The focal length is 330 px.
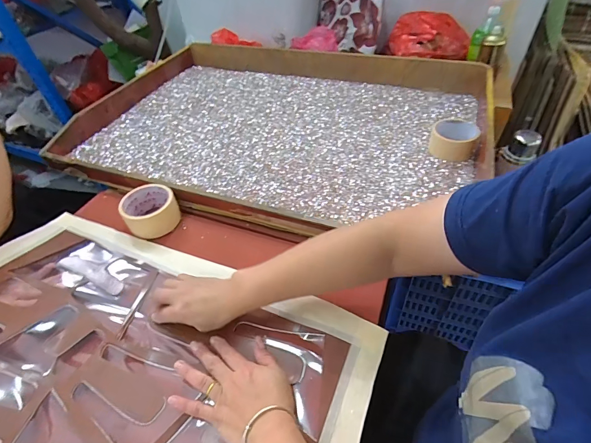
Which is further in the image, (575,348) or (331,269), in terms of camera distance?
(331,269)

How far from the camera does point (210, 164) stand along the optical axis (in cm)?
72.0

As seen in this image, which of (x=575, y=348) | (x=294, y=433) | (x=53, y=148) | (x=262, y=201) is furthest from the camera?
(x=53, y=148)

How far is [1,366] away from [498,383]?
547mm

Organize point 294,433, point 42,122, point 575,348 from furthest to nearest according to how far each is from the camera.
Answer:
1. point 42,122
2. point 294,433
3. point 575,348

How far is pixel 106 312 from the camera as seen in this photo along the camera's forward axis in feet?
1.560

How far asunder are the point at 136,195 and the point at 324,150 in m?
0.387

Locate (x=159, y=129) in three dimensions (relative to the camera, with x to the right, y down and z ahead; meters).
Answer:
(-0.344, -0.232, 0.835)

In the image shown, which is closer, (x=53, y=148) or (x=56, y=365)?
(x=56, y=365)

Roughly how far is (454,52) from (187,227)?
102.1 cm

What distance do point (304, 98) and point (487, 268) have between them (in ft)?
2.341

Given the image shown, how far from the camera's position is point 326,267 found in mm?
389

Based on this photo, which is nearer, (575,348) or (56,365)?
(575,348)

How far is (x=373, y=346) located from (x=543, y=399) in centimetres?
22.4

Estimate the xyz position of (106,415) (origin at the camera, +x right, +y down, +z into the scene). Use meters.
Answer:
(-0.223, 0.229, 0.389)

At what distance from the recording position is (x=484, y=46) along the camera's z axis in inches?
36.49

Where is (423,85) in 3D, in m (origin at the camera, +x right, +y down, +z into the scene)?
(0.344, -0.365, 0.885)

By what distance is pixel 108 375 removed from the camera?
418 millimetres

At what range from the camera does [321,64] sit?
962mm

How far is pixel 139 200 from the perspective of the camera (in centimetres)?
60.7

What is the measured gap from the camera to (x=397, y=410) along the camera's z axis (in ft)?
1.492

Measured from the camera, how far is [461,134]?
0.672 m

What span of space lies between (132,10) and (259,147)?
134.7cm
